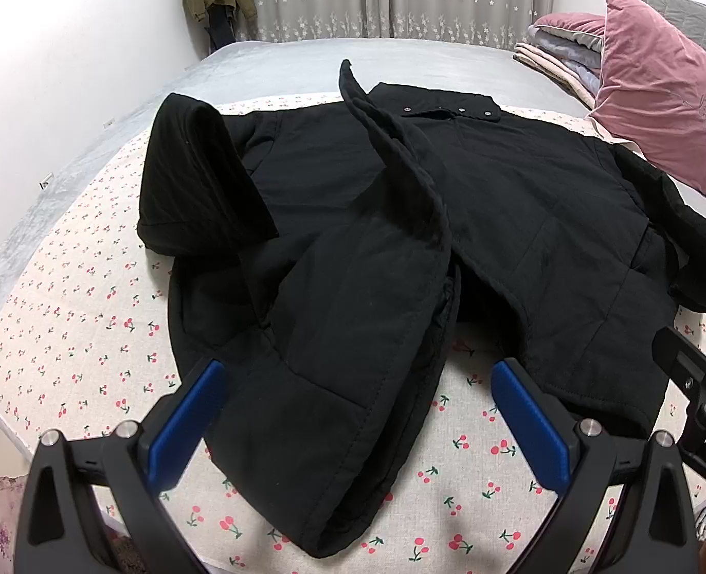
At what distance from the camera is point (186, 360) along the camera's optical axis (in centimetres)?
19.8

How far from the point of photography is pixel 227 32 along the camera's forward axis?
156.4cm

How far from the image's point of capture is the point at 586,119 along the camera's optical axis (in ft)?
1.694

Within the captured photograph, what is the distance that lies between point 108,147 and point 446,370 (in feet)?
2.733

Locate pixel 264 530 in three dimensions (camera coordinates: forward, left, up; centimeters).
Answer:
(13.3, 5.1, -13.9)

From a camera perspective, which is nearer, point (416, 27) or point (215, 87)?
point (215, 87)

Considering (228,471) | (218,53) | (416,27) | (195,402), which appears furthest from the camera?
(416,27)

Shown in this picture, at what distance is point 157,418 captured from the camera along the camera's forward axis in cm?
6.8

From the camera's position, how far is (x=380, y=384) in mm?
129

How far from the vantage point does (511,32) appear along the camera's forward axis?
1523 millimetres

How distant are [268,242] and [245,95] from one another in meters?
0.613

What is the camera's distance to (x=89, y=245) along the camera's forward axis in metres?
0.313

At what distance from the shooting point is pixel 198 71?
34.72 inches

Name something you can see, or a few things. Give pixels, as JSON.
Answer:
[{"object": "cherry-print sheet", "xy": [76, 319]}, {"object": "large black padded jacket", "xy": [420, 216]}]

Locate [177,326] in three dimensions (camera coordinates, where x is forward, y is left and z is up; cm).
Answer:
(21.5, 13.6, -3.2)

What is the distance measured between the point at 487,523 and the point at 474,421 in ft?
0.219

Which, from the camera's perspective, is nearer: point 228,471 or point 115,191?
point 228,471

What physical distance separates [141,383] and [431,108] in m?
0.511
